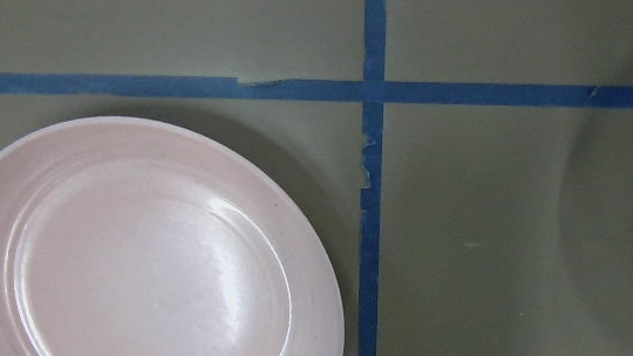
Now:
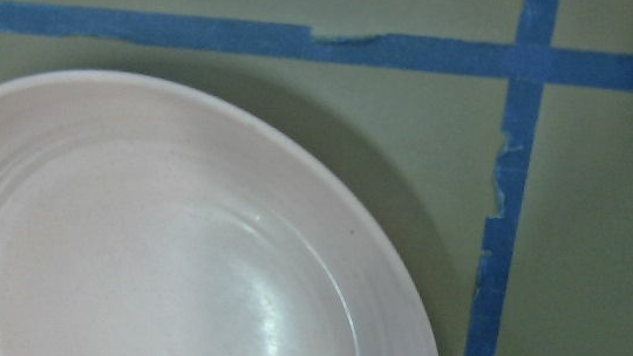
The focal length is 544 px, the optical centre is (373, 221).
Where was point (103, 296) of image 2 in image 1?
[109, 269]
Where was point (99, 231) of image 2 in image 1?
[103, 223]
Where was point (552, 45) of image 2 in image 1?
[385, 79]
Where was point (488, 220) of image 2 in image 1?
[362, 190]
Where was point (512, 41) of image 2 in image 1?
[361, 79]
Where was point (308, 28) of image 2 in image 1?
[236, 78]
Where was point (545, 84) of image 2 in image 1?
[384, 103]
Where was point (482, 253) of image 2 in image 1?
[361, 212]
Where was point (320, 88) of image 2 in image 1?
[247, 115]
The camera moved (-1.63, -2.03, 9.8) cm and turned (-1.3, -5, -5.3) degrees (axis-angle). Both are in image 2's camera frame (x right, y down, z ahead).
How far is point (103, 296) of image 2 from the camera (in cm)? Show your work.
Match in image 1: (109, 269)
Lens distortion: small
Corrected for the turn = (109, 269) rotated by (1.3, 5, 5.3) degrees = (163, 234)
Disparity in y = 234 - 296 = -62 px
Pixels from centre = 234 - 221 = 13 px
Depth = (focal length * move down - pixels from centre * move ahead) / disparity = (544 * (-2.03) - 13 * 9.8) / (-62) = (-1104.32 - 127.4) / (-62) = -1231.72 / (-62) = 19.9 cm
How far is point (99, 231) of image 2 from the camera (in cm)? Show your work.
Match in image 1: (103, 223)
Lens distortion: small
Corrected for the turn = (103, 223) rotated by (1.3, 5, 5.3) degrees = (161, 189)
Disparity in x = 161 - 99 = 62 px
Pixels from centre = 161 - 373 = -212 px
Depth = (focal length * move right - pixels from centre * move ahead) / disparity = (544 * (-1.63) - (-212) * 9.8) / 62 = (-886.72 - (-2077.6)) / 62 = 1190.88 / 62 = 19.2 cm
